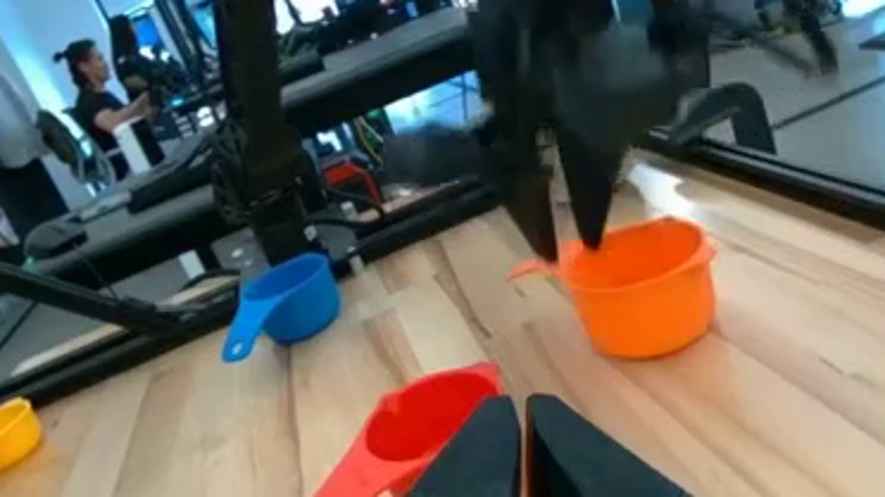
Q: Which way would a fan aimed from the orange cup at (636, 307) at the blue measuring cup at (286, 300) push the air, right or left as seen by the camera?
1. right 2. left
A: 2
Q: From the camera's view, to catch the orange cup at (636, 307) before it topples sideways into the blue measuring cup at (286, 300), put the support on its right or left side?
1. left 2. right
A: 1
